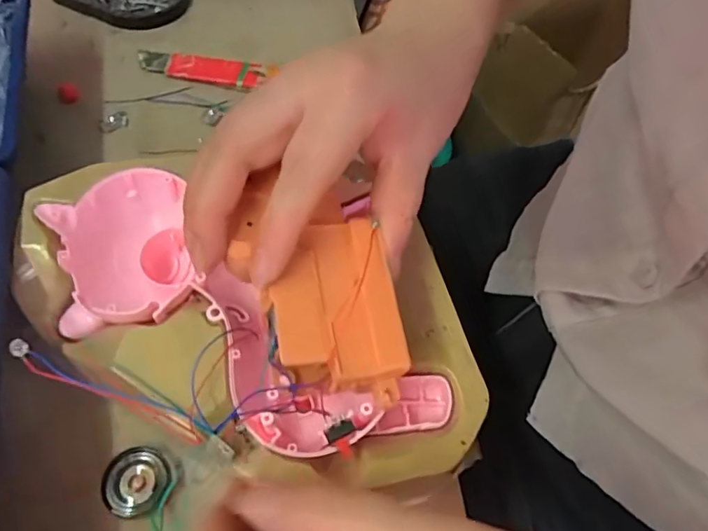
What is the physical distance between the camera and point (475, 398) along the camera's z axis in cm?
22.0

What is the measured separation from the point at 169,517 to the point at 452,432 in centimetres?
12.3

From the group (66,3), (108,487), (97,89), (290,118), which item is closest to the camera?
(290,118)

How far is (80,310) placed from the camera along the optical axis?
0.22 meters

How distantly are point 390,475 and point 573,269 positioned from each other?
0.13 metres

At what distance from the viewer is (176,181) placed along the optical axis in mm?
241

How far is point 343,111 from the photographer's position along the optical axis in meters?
0.18

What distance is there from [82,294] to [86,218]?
3.6cm

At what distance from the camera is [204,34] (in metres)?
0.38

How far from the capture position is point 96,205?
9.25 inches

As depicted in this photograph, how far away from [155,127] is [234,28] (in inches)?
4.42

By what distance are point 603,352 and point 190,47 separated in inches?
12.50

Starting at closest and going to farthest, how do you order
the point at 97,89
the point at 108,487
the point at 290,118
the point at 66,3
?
1. the point at 290,118
2. the point at 108,487
3. the point at 97,89
4. the point at 66,3

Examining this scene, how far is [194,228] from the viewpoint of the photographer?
0.18 metres

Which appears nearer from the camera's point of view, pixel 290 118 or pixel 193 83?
pixel 290 118

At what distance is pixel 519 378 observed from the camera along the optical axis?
0.31m

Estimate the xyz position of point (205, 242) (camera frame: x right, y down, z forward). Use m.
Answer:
(-0.052, -0.008, 0.183)

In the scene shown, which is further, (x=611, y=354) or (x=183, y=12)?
(x=183, y=12)

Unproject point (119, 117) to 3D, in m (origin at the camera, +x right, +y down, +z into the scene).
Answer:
(-0.146, -0.092, 0.322)

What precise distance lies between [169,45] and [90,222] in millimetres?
183

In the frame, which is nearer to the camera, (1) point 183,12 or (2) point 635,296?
(2) point 635,296

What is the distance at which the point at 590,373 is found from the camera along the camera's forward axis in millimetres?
239

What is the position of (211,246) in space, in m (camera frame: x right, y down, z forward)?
(-0.051, -0.007, 0.185)
